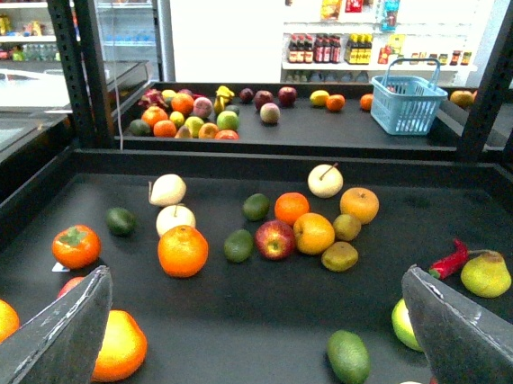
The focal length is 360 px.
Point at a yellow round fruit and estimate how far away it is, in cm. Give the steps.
Location: (312, 233)
Endpoints: (310, 212), (318, 253)
Size in the image = sqrt((318 - 310)^2 + (253 - 212)^2) = 42 px
Physical size ≈ 8.8 cm
Depth = focal length * physical size / size in the image = 360 * 8.8 / 42 = 75.4 cm
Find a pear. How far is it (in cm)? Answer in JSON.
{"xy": [484, 272], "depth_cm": 62.3}
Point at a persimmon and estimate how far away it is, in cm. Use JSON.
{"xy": [76, 245], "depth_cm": 67.6}
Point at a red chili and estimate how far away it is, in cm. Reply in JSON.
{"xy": [450, 260], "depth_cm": 69.2}
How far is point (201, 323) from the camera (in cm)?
59.9
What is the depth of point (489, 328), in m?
0.07
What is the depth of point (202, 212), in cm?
88.1
